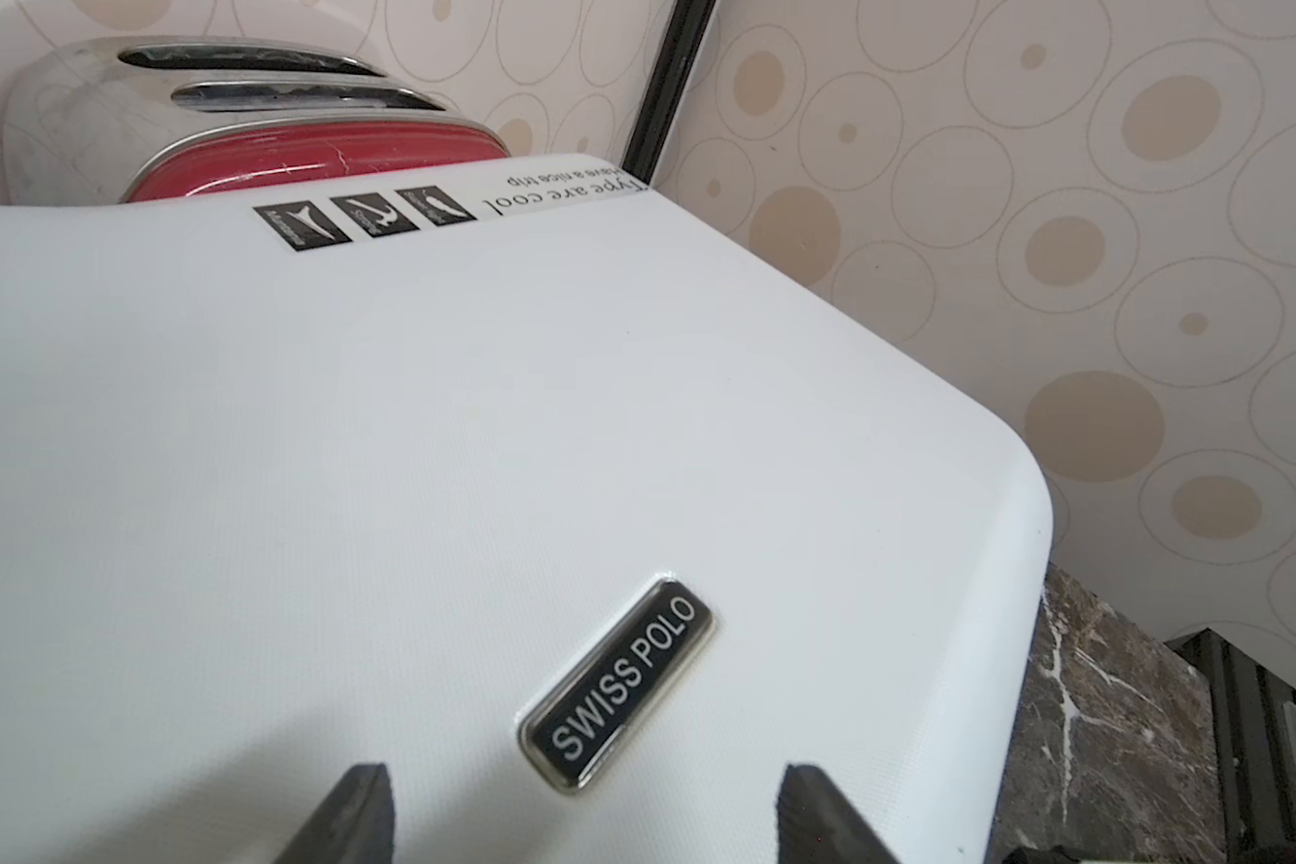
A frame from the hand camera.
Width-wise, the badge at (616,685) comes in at 14 mm.
